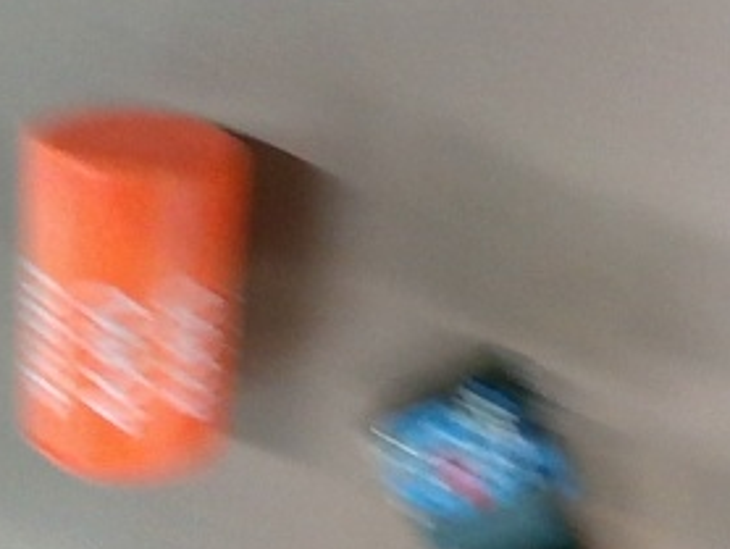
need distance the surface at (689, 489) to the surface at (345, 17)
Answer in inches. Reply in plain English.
Around 5.7 in.
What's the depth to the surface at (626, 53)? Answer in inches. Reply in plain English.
It's 8.6 in away.
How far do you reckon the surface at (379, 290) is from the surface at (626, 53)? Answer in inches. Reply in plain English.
I get 3.4 in.
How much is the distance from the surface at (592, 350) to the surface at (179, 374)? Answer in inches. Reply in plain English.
Close to 3.9 in.
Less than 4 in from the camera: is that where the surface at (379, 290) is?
no
